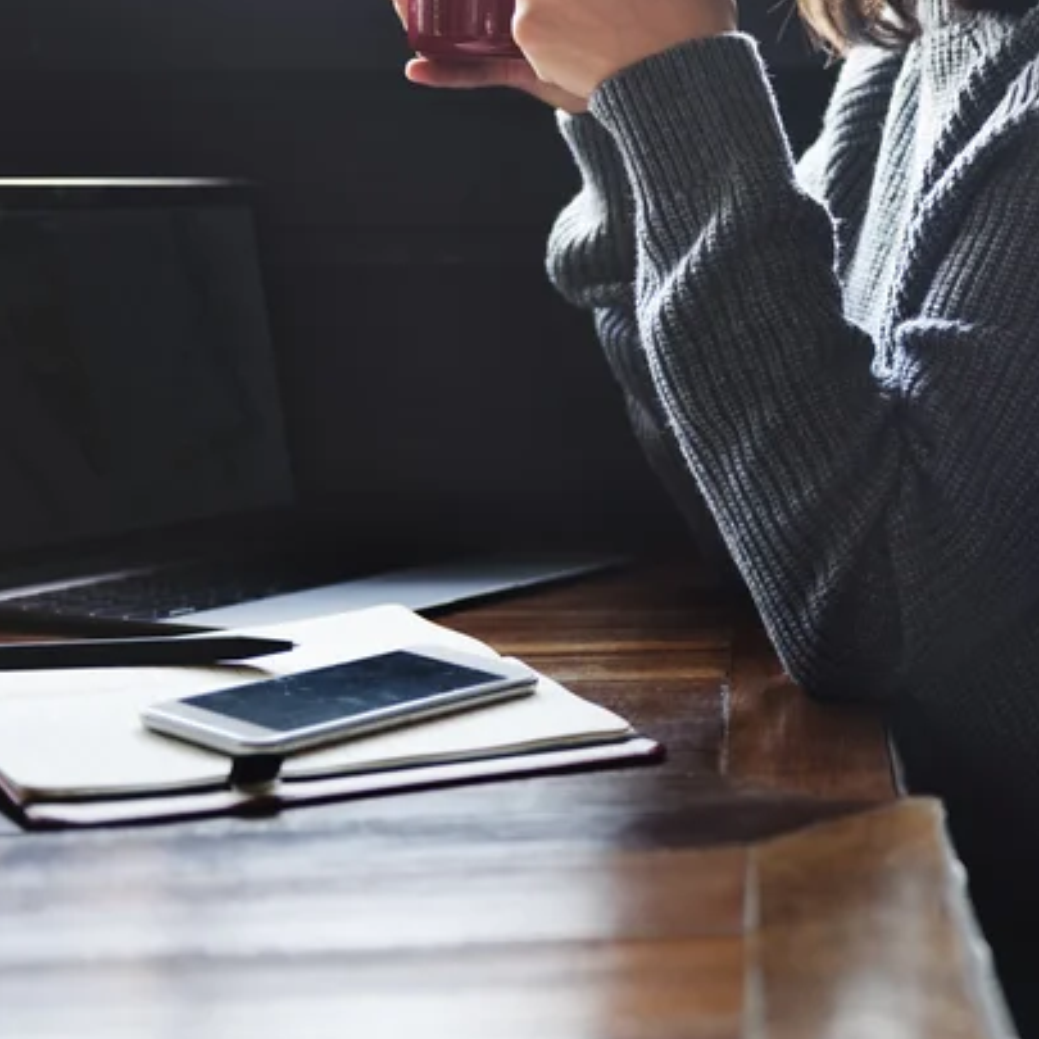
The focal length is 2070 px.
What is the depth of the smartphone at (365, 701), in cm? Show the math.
Edges: (180, 739), (510, 661)
Actual size across the line of sight ≈ 14.6 cm
Apparent size = √((510 − 180)² + (739 − 661)²) = 339 px
Distance = focal length × actual size / apparent size = 2070 × 14.6 / 339 = 89.2 cm
